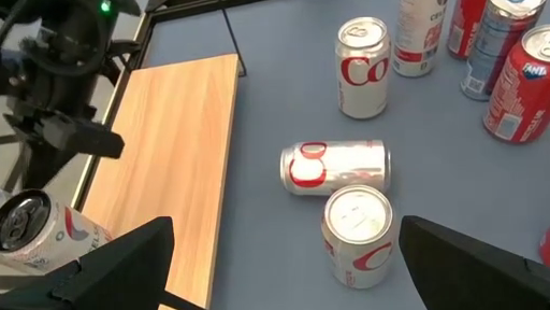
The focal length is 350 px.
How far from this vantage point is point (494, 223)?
0.38m

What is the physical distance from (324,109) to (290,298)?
0.921ft

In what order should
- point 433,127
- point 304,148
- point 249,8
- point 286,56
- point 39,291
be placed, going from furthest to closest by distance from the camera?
point 249,8 → point 286,56 → point 433,127 → point 304,148 → point 39,291

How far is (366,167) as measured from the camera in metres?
0.39

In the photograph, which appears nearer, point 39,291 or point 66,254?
point 39,291

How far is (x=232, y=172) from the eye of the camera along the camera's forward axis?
494 mm

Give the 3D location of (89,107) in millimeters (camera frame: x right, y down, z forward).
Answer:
(-176, -45, 320)

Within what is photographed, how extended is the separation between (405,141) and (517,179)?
0.13 metres

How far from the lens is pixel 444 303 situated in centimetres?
8.6

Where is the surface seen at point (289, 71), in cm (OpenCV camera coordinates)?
(2.3, -14.0, 59.7)

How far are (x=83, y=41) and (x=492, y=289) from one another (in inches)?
12.76

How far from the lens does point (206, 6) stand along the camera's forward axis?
764 millimetres

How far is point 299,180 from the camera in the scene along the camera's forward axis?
1.330 ft

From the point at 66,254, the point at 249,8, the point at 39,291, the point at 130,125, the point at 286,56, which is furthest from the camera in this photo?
the point at 249,8

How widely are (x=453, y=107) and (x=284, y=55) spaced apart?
0.944ft

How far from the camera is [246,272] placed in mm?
400

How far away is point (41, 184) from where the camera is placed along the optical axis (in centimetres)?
32.1

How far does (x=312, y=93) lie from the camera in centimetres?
55.7

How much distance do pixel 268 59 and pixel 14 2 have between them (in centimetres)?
41.9

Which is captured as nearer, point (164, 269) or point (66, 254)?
point (164, 269)

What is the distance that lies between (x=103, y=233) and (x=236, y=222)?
0.17 meters

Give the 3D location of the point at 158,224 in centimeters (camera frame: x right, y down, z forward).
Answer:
(-3.3, 2.0, 9.5)

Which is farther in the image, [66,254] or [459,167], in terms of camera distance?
[459,167]
